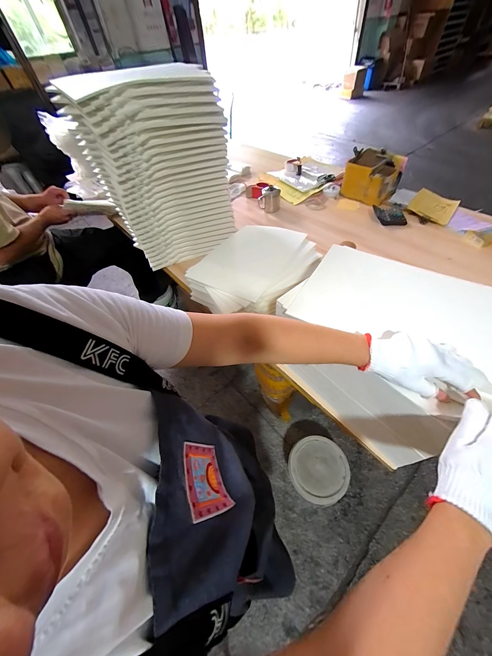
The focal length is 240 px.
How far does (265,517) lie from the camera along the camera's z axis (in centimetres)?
48.7

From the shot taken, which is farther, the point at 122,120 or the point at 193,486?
the point at 122,120

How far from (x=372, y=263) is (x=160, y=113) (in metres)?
0.704

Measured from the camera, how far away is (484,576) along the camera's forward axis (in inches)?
39.92

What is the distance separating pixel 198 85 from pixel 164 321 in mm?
788

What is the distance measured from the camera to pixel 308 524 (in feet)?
3.761

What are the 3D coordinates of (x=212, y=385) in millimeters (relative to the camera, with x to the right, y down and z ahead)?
(-211, 365, 1564)

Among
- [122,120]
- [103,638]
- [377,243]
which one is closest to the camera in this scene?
[103,638]

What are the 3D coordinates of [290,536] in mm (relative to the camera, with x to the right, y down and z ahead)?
(205, 944, 1118)

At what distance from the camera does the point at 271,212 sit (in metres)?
1.261

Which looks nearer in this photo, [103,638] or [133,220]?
[103,638]

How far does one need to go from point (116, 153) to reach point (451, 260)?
47.69 inches

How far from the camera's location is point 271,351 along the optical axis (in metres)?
0.376

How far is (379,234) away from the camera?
41.86 inches

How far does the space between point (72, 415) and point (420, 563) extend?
13.98 inches

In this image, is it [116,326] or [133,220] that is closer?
[116,326]

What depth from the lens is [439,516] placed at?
0.264 metres

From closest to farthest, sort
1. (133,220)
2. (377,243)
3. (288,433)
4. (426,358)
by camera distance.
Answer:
(426,358) → (133,220) → (377,243) → (288,433)

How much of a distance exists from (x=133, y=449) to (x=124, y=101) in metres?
0.800

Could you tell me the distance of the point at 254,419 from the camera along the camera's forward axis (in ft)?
4.789

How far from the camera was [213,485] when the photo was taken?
32.0 centimetres

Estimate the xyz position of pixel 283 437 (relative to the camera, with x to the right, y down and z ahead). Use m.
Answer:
(0.216, 0.622, 1.393)

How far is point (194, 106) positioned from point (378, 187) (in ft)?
2.892
